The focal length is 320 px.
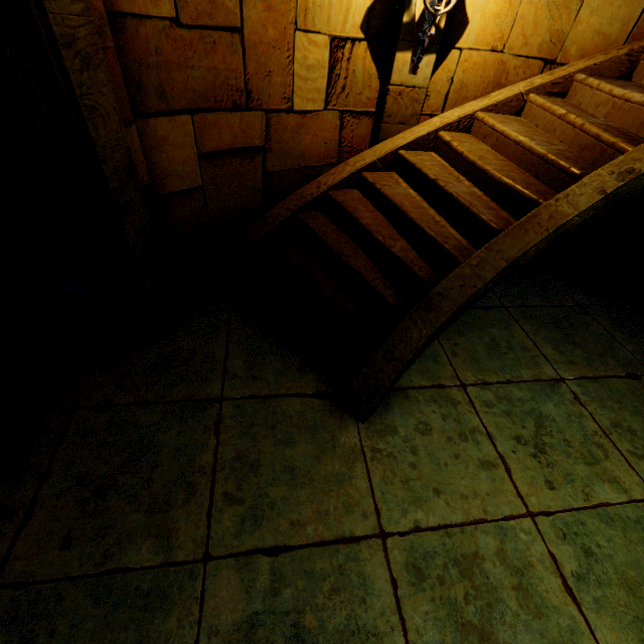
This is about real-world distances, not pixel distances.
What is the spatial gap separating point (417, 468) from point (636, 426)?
2.23 m

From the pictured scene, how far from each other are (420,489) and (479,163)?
2934 millimetres

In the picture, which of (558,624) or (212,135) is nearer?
(558,624)

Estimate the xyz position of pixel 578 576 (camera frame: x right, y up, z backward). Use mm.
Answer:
(1662, -1649, -2090)

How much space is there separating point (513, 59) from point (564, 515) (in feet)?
15.1

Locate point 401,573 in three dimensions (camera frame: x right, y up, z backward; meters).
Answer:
(0.50, -1.56, -2.01)

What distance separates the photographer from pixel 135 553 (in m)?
1.94

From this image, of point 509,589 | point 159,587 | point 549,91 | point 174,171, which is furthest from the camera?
point 549,91

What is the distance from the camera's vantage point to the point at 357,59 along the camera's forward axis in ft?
11.2

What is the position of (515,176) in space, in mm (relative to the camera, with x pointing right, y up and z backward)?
(1667, 1251, -2771)

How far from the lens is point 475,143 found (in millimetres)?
3480

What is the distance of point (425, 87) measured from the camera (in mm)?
3645

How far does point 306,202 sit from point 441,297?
82.6 inches

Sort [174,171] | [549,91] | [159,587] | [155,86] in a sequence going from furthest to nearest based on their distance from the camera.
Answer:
[549,91]
[174,171]
[155,86]
[159,587]

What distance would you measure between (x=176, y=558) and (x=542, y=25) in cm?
584

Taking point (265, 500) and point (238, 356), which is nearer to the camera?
point (265, 500)

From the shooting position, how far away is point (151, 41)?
7.95 feet

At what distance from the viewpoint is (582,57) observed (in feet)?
11.7

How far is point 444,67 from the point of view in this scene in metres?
3.66

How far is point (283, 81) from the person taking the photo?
3.23 meters

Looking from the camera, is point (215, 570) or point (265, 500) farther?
point (265, 500)

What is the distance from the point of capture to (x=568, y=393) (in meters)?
3.17

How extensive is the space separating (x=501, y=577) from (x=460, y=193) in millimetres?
2948
